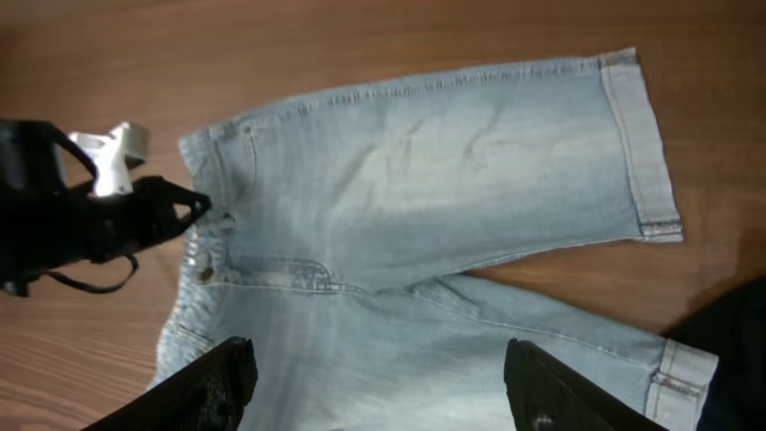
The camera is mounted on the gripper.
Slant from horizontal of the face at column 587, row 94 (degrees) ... 1
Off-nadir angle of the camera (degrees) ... 19
